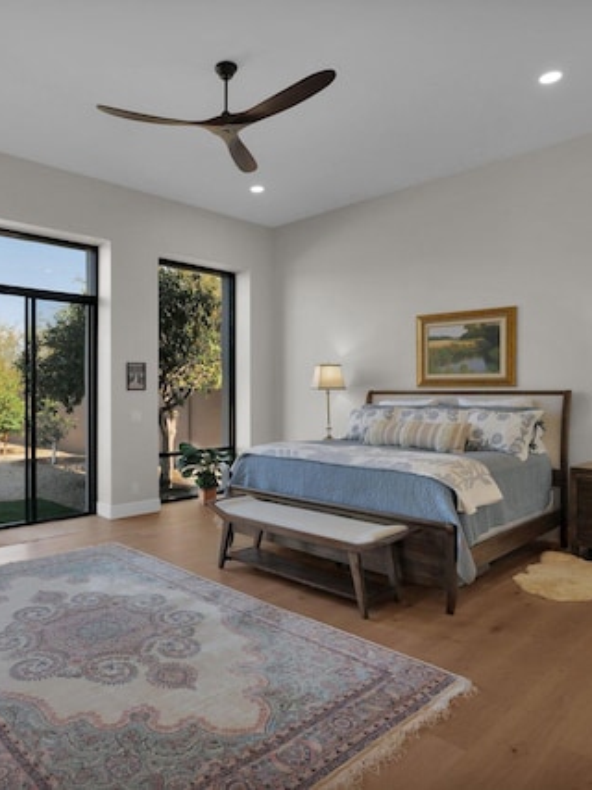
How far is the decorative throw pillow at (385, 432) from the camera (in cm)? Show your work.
Endpoints: (364, 432), (399, 432)
True size ≈ 28.6 cm
Size in pixels = 399 - 364 = 35 px
Focal length ≈ 560 px
Distance from the camera = focal length × true size / size in pixels = 560 × 28.6 / 35 = 457.6 cm
